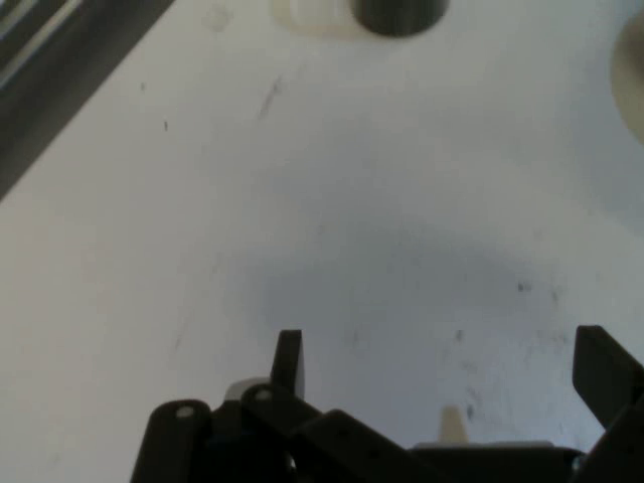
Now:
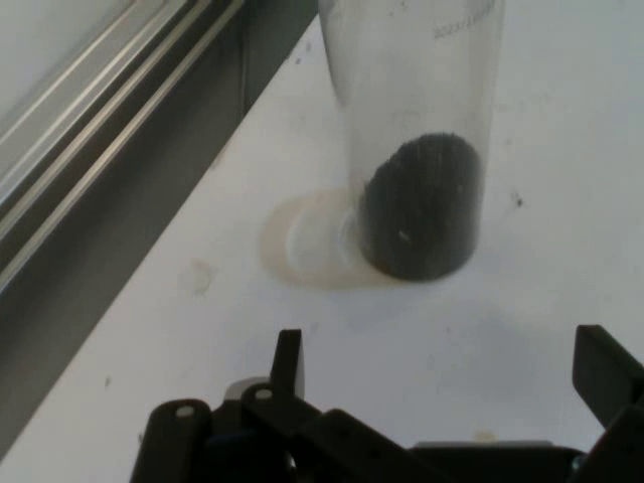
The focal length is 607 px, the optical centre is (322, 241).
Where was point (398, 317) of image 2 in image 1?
[372, 61]
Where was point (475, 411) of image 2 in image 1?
[414, 127]
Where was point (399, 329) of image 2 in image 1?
[371, 70]
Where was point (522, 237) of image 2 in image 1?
[482, 12]
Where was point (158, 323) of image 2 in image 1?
[184, 48]
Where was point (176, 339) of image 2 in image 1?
[197, 61]
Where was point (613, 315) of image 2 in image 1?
[534, 72]
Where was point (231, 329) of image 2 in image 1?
[241, 58]
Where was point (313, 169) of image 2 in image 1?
out of view
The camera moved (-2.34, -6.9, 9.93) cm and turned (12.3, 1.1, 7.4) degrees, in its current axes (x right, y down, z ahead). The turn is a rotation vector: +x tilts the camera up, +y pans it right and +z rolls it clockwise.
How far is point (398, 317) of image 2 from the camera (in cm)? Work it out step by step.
In image 1: (372, 61)
Lens distortion: small
Corrected for the turn = (372, 61) rotated by (-12.3, -1.1, -7.4) degrees = (344, 192)
Shift in y = 192 − 317 = -125 px
Pixels from centre = 192 − 241 = -49 px
Depth = (focal length × move down − pixels from centre × move ahead) ÷ shift = (607 × (-6.9) − (-49) × 9.93) ÷ (-125) = (-4188.3 − (-486.57)) ÷ (-125) = -3701.73 ÷ (-125) = 29.6 cm
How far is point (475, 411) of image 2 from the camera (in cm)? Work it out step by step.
In image 1: (414, 127)
Lens distortion: small
Corrected for the turn = (414, 127) rotated by (-12.3, -1.1, -7.4) degrees = (394, 249)
Shift in y = 249 − 411 = -162 px
Pixels from centre = 249 − 241 = 8 px
Depth = (focal length × move down − pixels from centre × move ahead) ÷ shift = (607 × (-6.9) − 8 × 9.93) ÷ (-162) = (-4188.3 − 79.44) ÷ (-162) = -4267.74 ÷ (-162) = 26.3 cm
